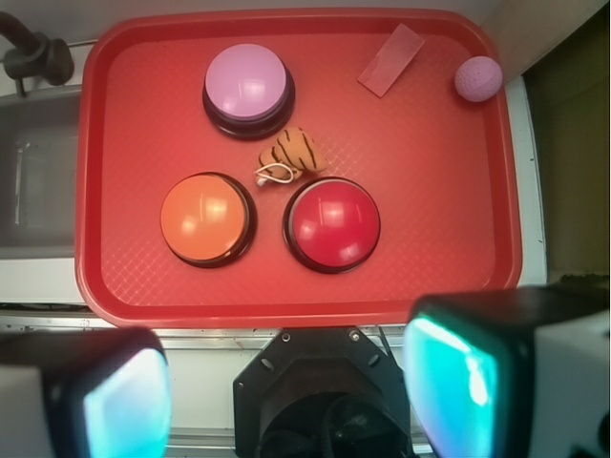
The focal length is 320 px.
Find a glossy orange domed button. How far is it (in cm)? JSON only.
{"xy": [204, 218], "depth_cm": 26.3}
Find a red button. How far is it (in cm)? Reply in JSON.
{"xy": [333, 221], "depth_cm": 26.3}
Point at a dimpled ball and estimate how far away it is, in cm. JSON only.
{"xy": [476, 77], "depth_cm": 27.5}
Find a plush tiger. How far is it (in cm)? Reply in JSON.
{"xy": [294, 154], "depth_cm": 25.6}
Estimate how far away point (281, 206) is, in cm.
29.5
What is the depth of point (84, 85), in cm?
29.3
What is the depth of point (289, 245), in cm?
27.6
